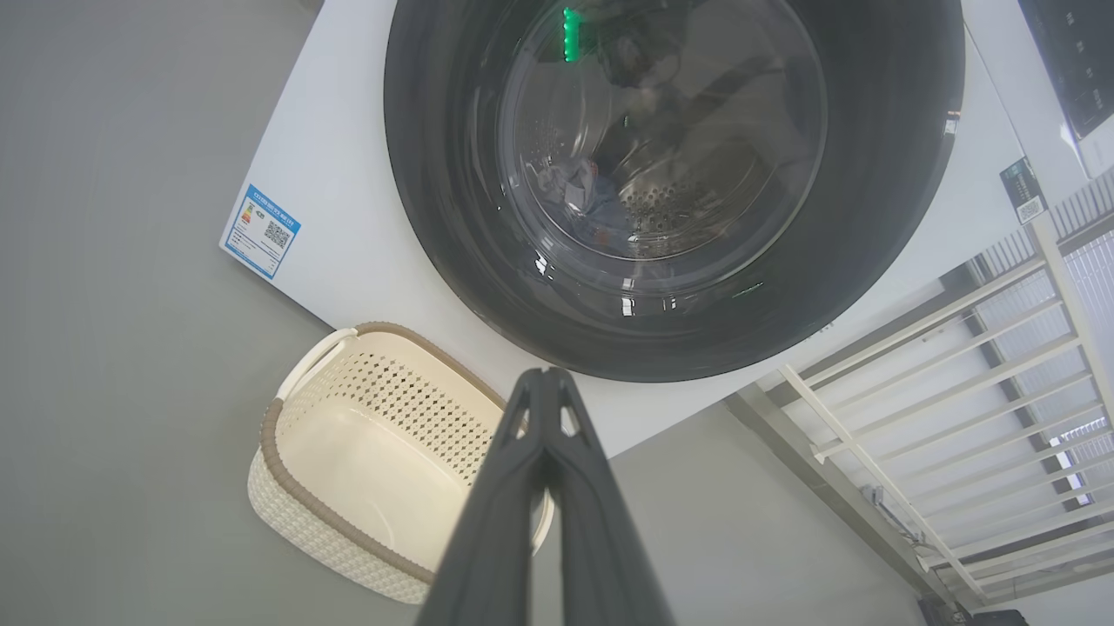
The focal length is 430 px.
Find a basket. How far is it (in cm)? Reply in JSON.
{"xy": [385, 416], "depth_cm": 56.4}
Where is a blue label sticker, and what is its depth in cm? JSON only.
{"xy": [265, 227], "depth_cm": 48.7}
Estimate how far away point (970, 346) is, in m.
1.438
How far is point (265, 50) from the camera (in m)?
0.823
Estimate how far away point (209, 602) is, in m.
0.348
